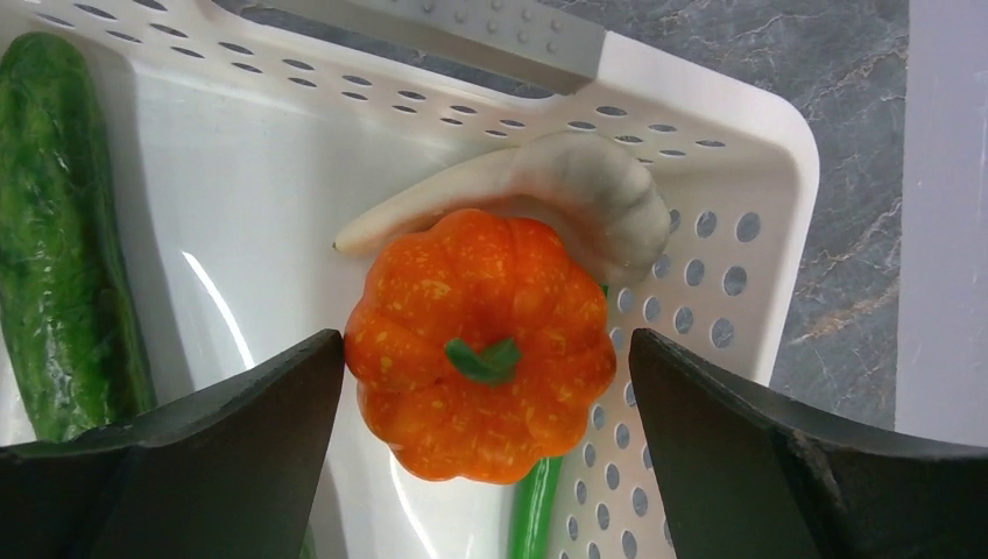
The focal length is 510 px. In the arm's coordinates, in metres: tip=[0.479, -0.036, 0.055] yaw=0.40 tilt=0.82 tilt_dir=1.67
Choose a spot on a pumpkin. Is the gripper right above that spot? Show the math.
Pumpkin: at (481, 361)
Where the gripper would land: (486, 337)
Gap right in the image ≈ -0.007 m
Gap up in the image ≈ -0.003 m
Image right, in the arm's axes = (cos(yaw), sin(yaw)) = (cos(0.40), sin(0.40)) = (0.921, 0.389)
Image up, in the arm's axes = (-sin(yaw), cos(yaw)) = (-0.389, 0.921)
Move = gap right × image right + gap up × image up = -0.007 × (0.921, 0.389) + (-0.003) × (-0.389, 0.921) = (-0.005, -0.005) m
Goal = tip + move = (0.479, -0.036) + (-0.005, -0.005) = (0.474, -0.041) m
Distance to move = √((-0.005)² + (-0.005)²) = 0.007 m
Lined up (within 0.02 m)? 0.007 < 0.02, so yes
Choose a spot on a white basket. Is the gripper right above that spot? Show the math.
White basket: at (266, 144)
Where the gripper would land: (486, 337)
Gap right in the image ≈ -0.061 m
Gap up in the image ≈ 0.058 m
Image right, in the arm's axes = (cos(yaw), sin(yaw)) = (cos(0.40), sin(0.40)) = (0.921, 0.389)
Image up, in the arm's axes = (-sin(yaw), cos(yaw)) = (-0.389, 0.921)
Move = gap right × image right + gap up × image up = -0.061 × (0.921, 0.389) + 0.058 × (-0.389, 0.921) = (-0.079, 0.030) m
Goal = tip + move = (0.479, -0.036) + (-0.079, 0.030) = (0.400, -0.006) m
Distance to move = √((-0.079)² + 0.030²) = 0.085 m
Lined up (within 0.02 m)? 0.085 ≥ 0.02, so no
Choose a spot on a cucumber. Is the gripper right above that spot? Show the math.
Cucumber: at (70, 328)
Where the gripper would land: (486, 337)
Gap right in the image ≈ -0.108 m
Gap up in the image ≈ 0.007 m
Image right, in the arm's axes = (cos(yaw), sin(yaw)) = (cos(0.40), sin(0.40)) = (0.921, 0.389)
Image up, in the arm's axes = (-sin(yaw), cos(yaw)) = (-0.389, 0.921)
Move = gap right × image right + gap up × image up = -0.108 × (0.921, 0.389) + 0.007 × (-0.389, 0.921) = (-0.102, -0.036) m
Goal = tip + move = (0.479, -0.036) + (-0.102, -0.036) = (0.377, -0.072) m
Distance to move = √((-0.102)² + (-0.036)²) = 0.108 m
Lined up (within 0.02 m)? 0.108 ≥ 0.02, so no
